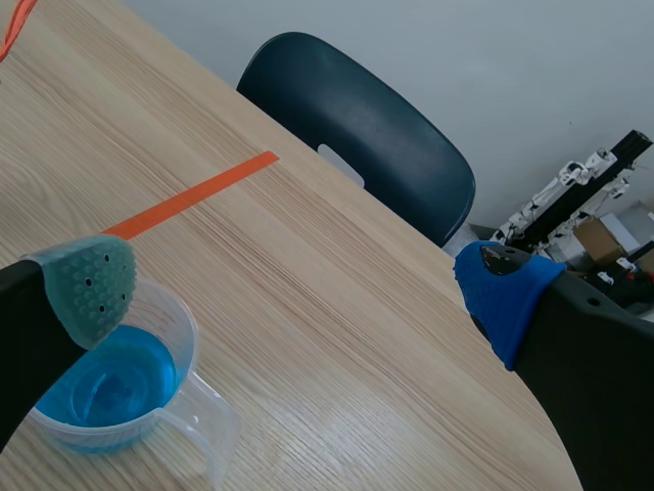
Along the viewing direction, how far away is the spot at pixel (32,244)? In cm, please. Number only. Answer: 32.9
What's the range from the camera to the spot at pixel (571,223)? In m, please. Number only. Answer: 1.862
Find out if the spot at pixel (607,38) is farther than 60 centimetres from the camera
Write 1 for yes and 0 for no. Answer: 1
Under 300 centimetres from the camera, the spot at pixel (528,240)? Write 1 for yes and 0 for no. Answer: 1
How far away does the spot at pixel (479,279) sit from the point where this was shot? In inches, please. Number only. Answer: 4.0
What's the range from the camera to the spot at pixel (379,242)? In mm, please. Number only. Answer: 515
